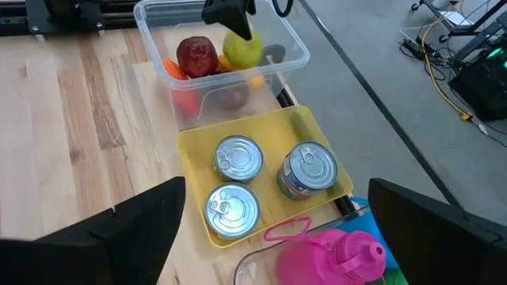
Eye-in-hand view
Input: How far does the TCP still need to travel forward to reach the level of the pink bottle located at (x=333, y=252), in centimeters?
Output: In the pointing direction, the distance still to close between the jaws and the pink bottle located at (x=333, y=252) is 12.4 centimeters.
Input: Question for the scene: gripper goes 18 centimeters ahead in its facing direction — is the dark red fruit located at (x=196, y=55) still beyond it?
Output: yep
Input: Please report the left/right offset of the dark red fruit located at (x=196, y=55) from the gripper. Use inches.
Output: Lining my fingers up with the dark red fruit located at (x=196, y=55) takes a sideways move of 4.4 inches left.
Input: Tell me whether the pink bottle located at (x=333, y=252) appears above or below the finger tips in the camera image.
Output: In the camera image, the pink bottle located at (x=333, y=252) is below the finger tips.
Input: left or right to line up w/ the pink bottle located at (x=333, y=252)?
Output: To reach the pink bottle located at (x=333, y=252), the hand has to go right.
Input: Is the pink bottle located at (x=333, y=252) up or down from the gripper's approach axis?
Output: For pointing at the pink bottle located at (x=333, y=252), the required vertical shift in the gripper frame is down.
